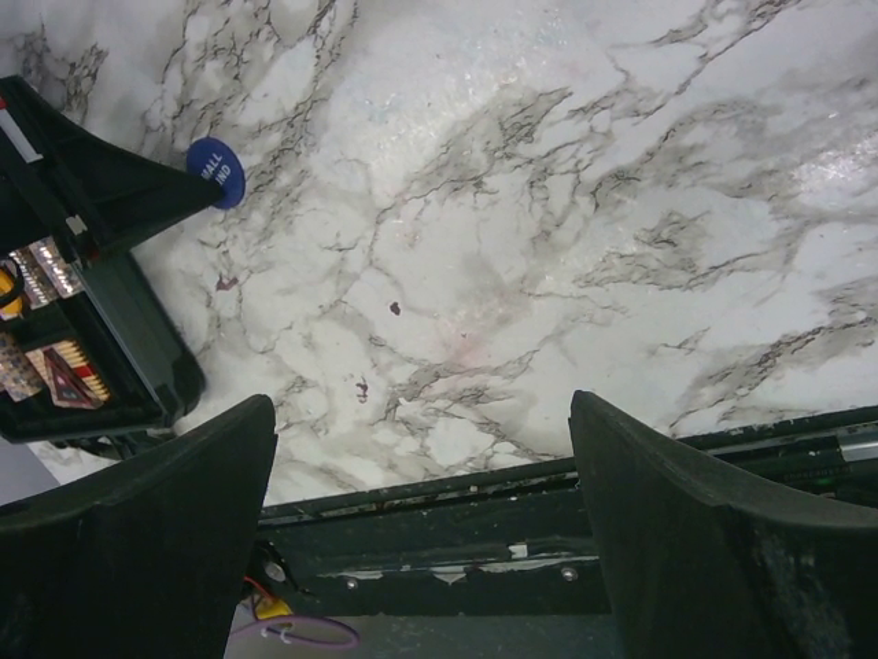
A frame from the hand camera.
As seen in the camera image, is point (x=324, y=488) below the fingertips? yes
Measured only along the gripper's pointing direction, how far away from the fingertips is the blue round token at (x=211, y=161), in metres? 0.24
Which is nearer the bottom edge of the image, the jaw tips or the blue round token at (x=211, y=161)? the jaw tips
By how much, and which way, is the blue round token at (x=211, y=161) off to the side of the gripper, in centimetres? left: 15
